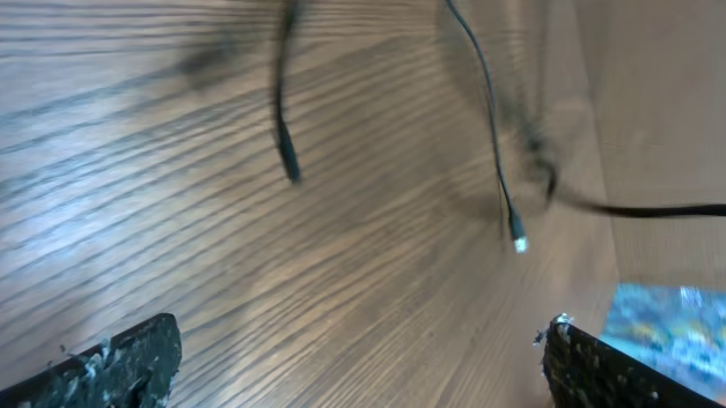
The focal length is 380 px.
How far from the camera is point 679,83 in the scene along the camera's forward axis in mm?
663

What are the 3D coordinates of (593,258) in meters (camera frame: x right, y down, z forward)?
(0.420, 0.099, 0.675)

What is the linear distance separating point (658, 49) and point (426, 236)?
66.9 centimetres

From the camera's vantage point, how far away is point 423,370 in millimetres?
299

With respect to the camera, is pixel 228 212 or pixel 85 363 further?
pixel 228 212

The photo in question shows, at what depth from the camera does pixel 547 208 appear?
51.9 cm

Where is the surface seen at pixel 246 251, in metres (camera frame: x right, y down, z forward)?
(-0.061, 0.025, 0.197)

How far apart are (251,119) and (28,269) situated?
0.12 m

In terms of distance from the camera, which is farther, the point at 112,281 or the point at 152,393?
the point at 112,281

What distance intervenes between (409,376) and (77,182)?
0.25 metres

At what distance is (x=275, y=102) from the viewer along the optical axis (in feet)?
0.71

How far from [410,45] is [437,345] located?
0.25 meters

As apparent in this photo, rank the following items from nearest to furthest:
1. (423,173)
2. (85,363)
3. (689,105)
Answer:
1. (85,363)
2. (423,173)
3. (689,105)

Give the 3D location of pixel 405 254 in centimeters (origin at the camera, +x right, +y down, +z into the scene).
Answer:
(3.3, 3.9, 29.1)

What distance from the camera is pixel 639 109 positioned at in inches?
27.95

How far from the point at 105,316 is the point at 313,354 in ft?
0.37

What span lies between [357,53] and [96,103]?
6.60 inches

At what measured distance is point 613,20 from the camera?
0.69 m

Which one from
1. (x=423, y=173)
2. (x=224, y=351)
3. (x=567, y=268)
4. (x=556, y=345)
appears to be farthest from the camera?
(x=567, y=268)

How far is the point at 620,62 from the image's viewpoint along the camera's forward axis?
70.5 cm

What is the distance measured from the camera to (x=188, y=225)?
0.583 ft

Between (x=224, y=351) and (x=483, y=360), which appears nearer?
(x=224, y=351)

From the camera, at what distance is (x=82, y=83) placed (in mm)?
152
